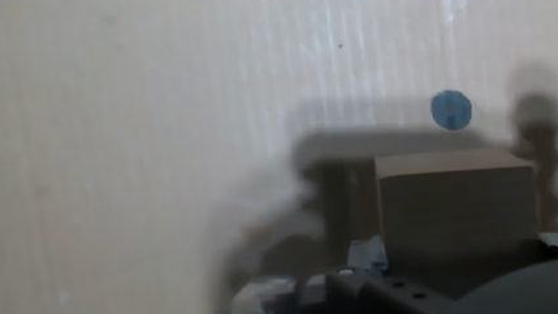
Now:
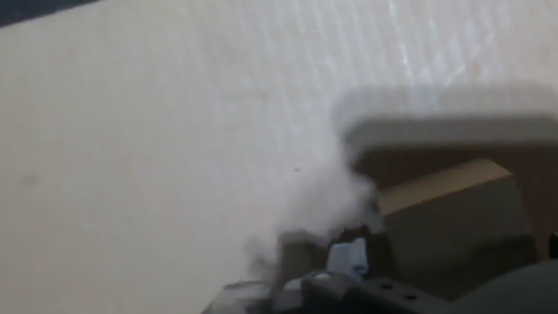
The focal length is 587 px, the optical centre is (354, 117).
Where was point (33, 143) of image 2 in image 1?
out of view
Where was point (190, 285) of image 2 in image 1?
[235, 132]
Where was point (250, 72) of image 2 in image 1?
out of view
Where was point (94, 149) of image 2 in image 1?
[170, 2]
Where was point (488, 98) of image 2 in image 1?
[508, 9]
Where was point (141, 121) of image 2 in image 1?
out of view
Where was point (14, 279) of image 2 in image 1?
[83, 105]
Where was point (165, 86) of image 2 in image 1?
out of view
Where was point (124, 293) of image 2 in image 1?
[177, 131]
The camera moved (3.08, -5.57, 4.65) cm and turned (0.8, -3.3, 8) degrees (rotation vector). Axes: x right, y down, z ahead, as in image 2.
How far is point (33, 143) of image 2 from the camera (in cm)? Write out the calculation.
Same point in image 1: out of view, so can't triangulate
Depth by eye ≈ 25.8 cm
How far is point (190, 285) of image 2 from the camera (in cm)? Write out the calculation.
Same point in image 1: (235, 132)
Lens distortion: small
Corrected for the turn = (235, 132) rotated by (-0.8, 3.3, -8) degrees = (273, 154)
Shift in y = 154 − 285 = -131 px
Pixels from centre = 154 − 117 = 37 px
Depth = (focal length × move down − pixels from centre × move ahead) / shift = (587 × (-5.57) − 37 × 4.65) / (-131) = (-3269.59 − 172.05) / (-131) = -3441.64 / (-131) = 26.3 cm
